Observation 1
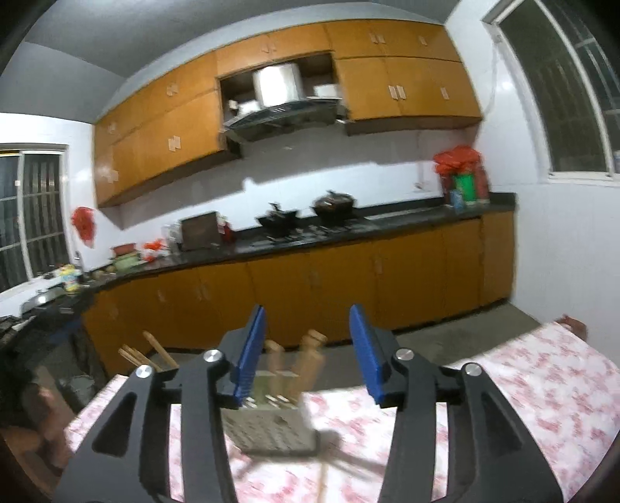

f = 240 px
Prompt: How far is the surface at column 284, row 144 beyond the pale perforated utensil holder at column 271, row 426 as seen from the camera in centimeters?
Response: ~160cm

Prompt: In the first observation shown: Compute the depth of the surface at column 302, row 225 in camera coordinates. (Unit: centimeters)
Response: ~195cm

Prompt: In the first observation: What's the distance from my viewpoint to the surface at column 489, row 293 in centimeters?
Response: ~137cm

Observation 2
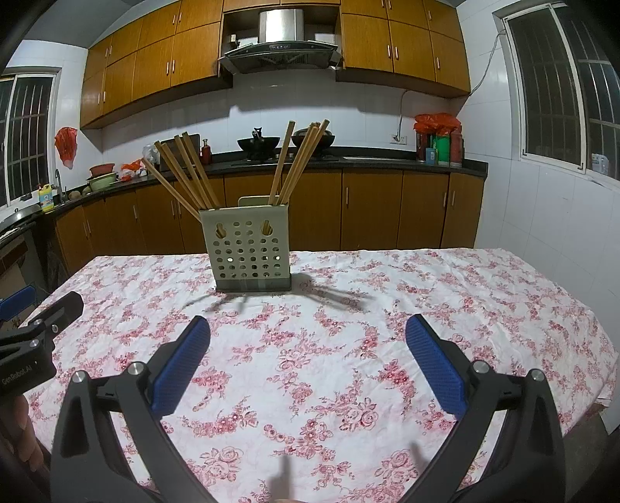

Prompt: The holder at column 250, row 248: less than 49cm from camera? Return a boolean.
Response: true

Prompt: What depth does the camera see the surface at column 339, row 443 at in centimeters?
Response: ~16cm

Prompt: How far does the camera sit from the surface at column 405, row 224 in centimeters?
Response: ~159cm

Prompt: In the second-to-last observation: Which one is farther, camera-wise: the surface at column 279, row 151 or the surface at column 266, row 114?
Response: the surface at column 279, row 151

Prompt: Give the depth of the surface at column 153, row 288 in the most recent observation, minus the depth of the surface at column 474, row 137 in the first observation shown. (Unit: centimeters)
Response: -113cm

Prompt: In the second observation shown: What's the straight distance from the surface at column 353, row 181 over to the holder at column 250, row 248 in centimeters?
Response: ~126cm

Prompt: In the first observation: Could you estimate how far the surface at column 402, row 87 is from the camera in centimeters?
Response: ~132cm

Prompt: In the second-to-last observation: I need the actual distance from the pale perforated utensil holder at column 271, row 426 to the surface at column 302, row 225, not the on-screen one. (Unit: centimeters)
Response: ~176cm

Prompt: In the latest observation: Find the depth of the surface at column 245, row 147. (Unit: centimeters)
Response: ~156cm

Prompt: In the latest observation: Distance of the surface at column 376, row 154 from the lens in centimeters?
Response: ~191cm

